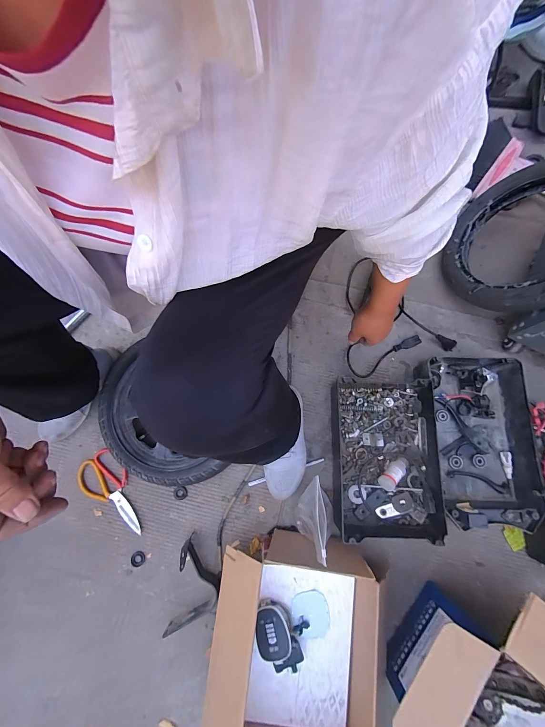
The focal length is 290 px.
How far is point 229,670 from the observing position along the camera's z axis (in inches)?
19.79

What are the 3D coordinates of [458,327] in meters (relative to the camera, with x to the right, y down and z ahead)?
(0.493, -0.097, 0.772)

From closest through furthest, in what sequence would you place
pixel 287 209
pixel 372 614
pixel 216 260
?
pixel 287 209, pixel 216 260, pixel 372 614

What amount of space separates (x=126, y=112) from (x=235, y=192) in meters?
0.07

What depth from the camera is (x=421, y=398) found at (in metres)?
0.67

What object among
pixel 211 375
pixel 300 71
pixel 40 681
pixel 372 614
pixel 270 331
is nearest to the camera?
pixel 300 71

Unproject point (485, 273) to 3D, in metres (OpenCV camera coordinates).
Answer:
(0.596, -0.252, 0.813)

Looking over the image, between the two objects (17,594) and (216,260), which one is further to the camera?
(17,594)

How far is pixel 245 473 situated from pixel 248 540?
0.469 feet

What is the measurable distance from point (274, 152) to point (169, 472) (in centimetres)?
62.3

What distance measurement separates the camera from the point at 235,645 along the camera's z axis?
508 millimetres

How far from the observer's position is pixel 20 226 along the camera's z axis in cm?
24.5

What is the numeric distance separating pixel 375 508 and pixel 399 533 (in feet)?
0.22

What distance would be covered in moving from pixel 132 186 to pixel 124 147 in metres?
0.06

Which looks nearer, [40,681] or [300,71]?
[300,71]

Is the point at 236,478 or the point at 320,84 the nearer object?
the point at 320,84

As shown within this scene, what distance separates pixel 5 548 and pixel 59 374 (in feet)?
1.57

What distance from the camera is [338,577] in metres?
0.61

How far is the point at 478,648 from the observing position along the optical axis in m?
0.42

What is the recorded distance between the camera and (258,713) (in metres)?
0.57

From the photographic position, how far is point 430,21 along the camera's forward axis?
0.13 meters

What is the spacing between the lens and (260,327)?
303 millimetres

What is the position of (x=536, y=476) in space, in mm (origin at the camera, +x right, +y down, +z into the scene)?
(556, 237, 613)
